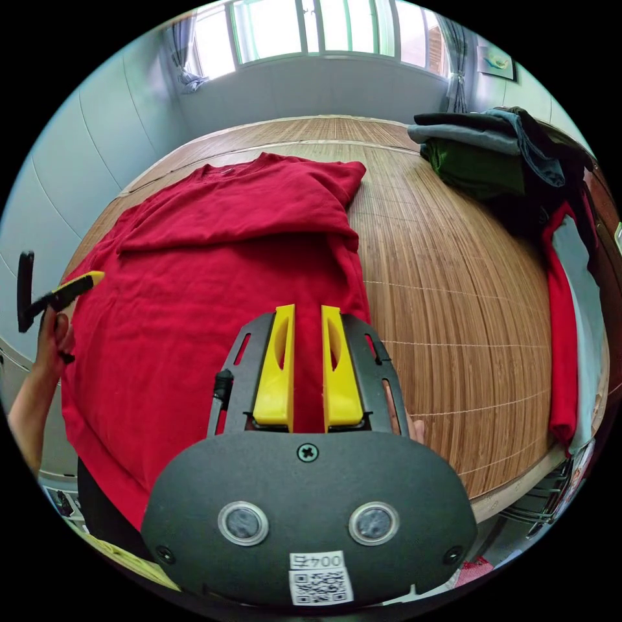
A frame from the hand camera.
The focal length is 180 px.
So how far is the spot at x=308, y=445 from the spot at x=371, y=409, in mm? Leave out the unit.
29
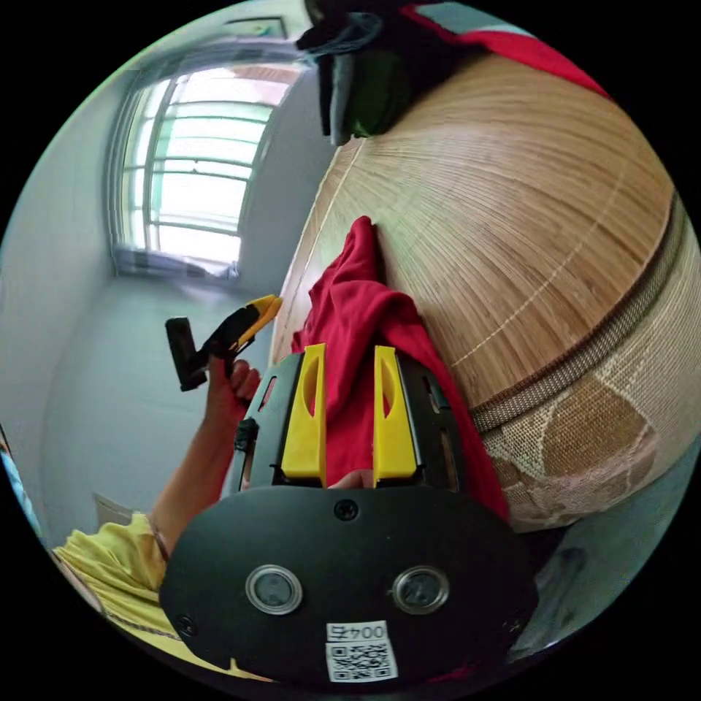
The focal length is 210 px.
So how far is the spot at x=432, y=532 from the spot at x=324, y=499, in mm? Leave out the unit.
30
